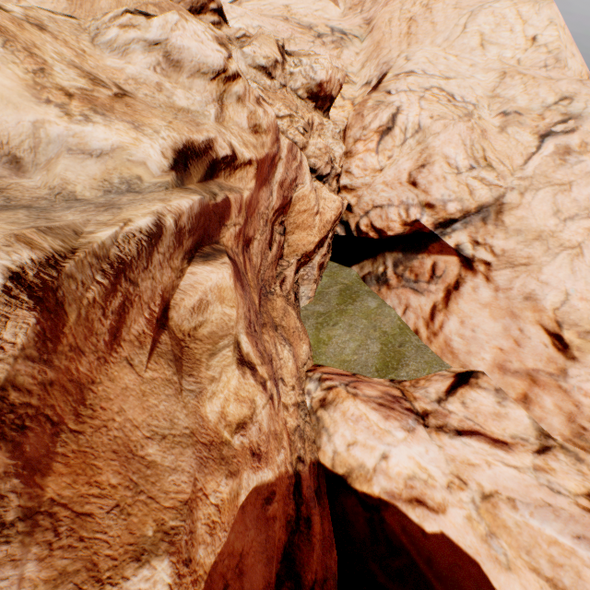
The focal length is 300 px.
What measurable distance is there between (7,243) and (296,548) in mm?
6227

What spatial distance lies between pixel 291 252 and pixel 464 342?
25.9 feet

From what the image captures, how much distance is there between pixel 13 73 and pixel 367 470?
10.6 metres

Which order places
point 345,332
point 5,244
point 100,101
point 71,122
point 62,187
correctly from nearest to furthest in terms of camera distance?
point 5,244, point 62,187, point 71,122, point 100,101, point 345,332

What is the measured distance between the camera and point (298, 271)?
14.3 meters

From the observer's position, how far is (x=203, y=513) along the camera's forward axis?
3057 millimetres

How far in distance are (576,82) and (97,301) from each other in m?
19.0

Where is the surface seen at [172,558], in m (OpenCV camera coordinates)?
(-0.98, 2.12, 2.37)

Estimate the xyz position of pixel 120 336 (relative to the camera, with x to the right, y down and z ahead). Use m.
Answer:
(-1.77, 0.42, 2.98)

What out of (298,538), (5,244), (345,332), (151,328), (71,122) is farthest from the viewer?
(345,332)

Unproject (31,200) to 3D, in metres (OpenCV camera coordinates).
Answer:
(-3.24, -1.16, 3.64)

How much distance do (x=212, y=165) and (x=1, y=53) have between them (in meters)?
3.00

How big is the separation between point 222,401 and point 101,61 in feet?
20.5

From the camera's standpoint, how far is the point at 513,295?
10.5m

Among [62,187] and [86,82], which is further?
[86,82]

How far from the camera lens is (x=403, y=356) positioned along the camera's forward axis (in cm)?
1279

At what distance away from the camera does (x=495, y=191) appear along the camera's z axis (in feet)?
36.5

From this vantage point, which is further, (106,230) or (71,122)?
(71,122)

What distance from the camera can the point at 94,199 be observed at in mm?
3787

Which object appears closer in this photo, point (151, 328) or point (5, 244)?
point (5, 244)

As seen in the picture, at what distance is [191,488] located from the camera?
2.96 metres

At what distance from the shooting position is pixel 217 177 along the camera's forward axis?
6.20m

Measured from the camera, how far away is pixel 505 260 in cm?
1073
